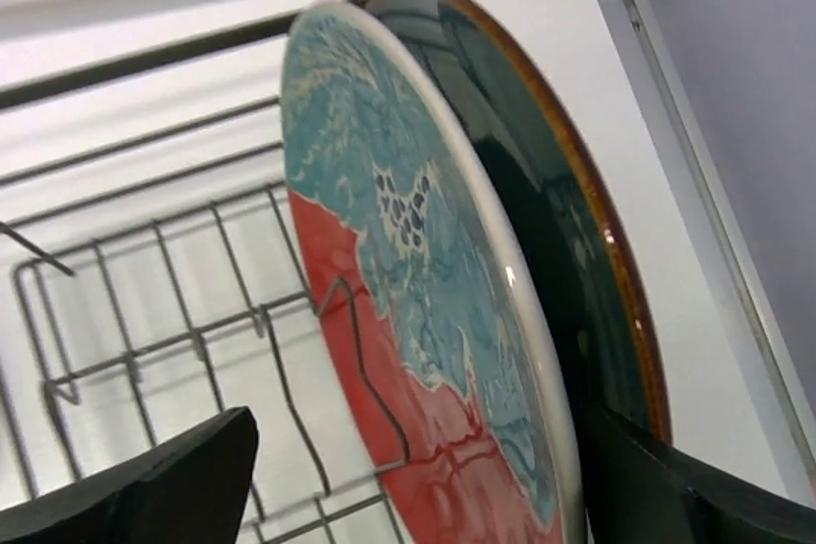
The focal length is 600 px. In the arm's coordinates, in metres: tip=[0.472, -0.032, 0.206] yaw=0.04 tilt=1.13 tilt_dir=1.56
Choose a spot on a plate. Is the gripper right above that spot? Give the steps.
Plate: at (400, 219)
Going straight down, the gripper lands at: (398, 453)
Offset right in the image ≈ -0.003 m
Offset up in the image ≈ 0.067 m
Image right, in the arm's axes = (cos(yaw), sin(yaw)) = (cos(0.04), sin(0.04)) = (0.999, 0.040)
Image up, in the arm's axes = (-sin(yaw), cos(yaw)) = (-0.040, 0.999)
Move = offset right × image right + offset up × image up = -0.003 × (0.999, 0.040) + 0.067 × (-0.040, 0.999) = (-0.006, 0.067) m
Target = tip + move = (0.472, -0.032) + (-0.006, 0.067) = (0.466, 0.035) m
Length of the move = √((-0.006)² + 0.067²) = 0.067 m
Lined up (within 0.02 m)? 0.067 ≥ 0.02, so no
